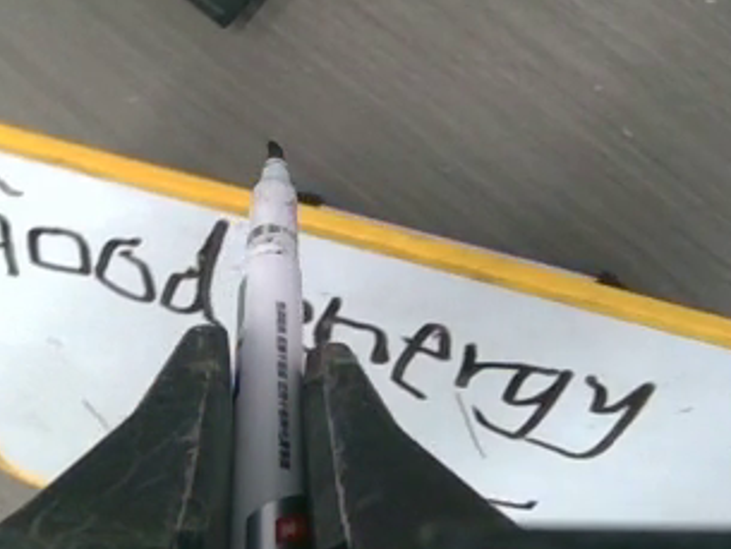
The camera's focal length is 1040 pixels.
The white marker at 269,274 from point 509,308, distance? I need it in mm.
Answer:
Point 509,308 lies at a distance from the white marker at 269,274 of about 118 mm.
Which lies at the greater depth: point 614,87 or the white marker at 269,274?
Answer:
Depth comparison of point 614,87 and the white marker at 269,274: the farther is point 614,87.
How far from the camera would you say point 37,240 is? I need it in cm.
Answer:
The estimated depth of point 37,240 from the camera is 29 cm.
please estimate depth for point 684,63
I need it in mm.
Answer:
From the lens, point 684,63 is about 433 mm away.
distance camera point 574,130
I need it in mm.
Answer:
The z-distance from the camera to point 574,130 is 436 mm.
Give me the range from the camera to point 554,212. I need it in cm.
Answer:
In camera coordinates, point 554,212 has a depth of 44 cm.
